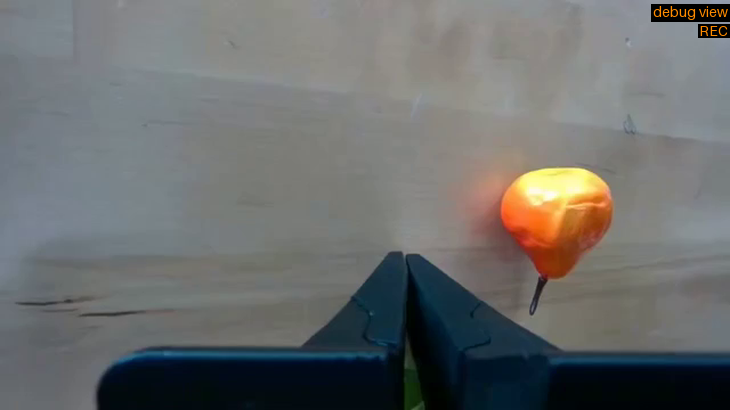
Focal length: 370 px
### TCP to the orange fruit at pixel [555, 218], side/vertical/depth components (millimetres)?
45 mm to the right, 15 mm up, 4 mm forward

